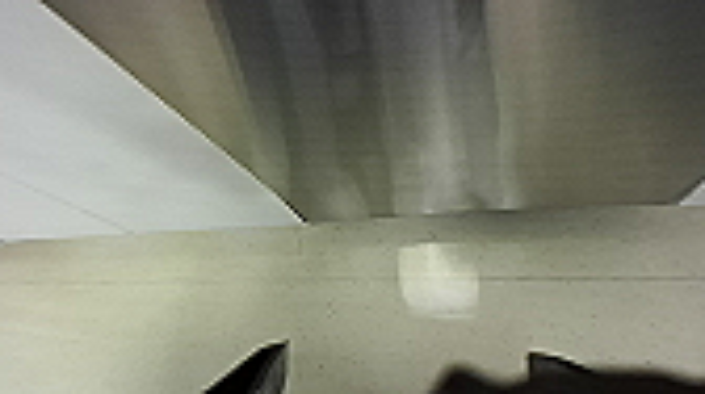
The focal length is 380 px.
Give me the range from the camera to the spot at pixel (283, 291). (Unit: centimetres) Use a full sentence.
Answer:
The camera depth at the spot at pixel (283, 291) is 86.2 centimeters.
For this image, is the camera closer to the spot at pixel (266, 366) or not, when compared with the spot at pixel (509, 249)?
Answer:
yes
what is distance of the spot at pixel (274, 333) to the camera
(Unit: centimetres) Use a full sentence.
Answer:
The camera is separated from the spot at pixel (274, 333) by 82.8 centimeters.
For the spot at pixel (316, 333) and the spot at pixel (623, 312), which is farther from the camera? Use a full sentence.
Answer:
Between the spot at pixel (623, 312) and the spot at pixel (316, 333), the one that lies farther from the camera is the spot at pixel (316, 333).
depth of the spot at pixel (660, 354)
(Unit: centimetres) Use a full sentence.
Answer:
The z-distance from the camera to the spot at pixel (660, 354) is 61.8 centimeters.
